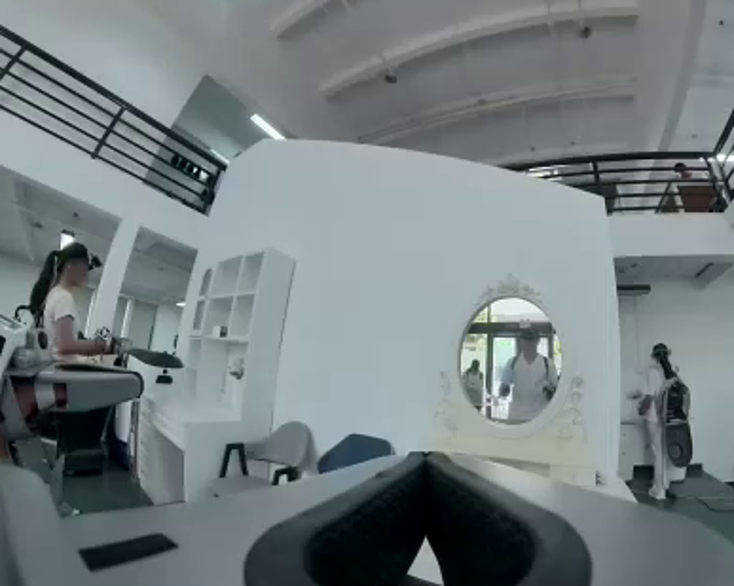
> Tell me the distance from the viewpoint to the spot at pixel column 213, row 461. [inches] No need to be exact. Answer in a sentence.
Relative to the camera, the spot at pixel column 213, row 461 sits at a depth of 56 inches.
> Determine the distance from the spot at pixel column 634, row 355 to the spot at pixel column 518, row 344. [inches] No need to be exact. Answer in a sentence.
The Euclidean distance from the spot at pixel column 634, row 355 to the spot at pixel column 518, row 344 measures 115 inches.
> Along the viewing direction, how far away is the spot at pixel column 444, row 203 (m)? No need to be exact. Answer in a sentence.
In this image, the depth of the spot at pixel column 444, row 203 is roughly 1.50 metres.
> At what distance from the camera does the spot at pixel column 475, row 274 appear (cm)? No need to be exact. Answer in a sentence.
The range from the camera to the spot at pixel column 475, row 274 is 128 centimetres.
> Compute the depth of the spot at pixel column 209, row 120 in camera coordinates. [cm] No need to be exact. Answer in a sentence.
The spot at pixel column 209, row 120 lies at roughly 428 centimetres from the camera.
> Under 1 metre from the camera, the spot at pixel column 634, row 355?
no
